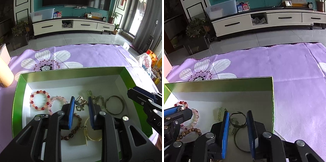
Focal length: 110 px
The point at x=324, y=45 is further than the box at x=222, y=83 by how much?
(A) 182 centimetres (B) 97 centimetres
B
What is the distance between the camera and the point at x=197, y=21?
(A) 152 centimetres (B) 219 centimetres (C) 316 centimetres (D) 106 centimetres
A
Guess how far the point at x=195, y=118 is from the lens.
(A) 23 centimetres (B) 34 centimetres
A
